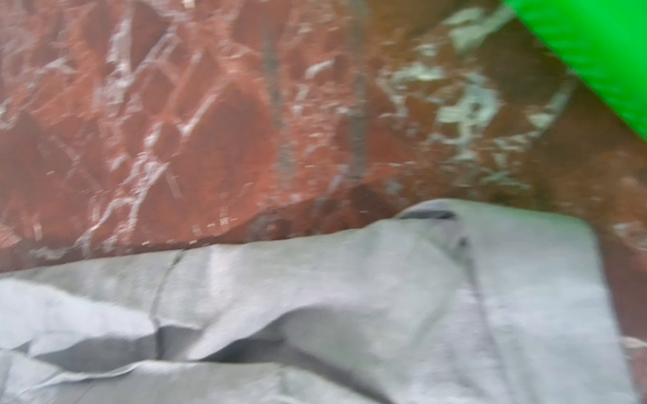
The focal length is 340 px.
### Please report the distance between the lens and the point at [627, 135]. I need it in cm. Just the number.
16.0

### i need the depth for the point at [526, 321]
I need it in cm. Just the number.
15.0

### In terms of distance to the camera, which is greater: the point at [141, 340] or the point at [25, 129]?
point at [25, 129]

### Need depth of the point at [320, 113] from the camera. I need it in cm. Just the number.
19.3

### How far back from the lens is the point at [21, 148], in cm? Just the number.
25.6

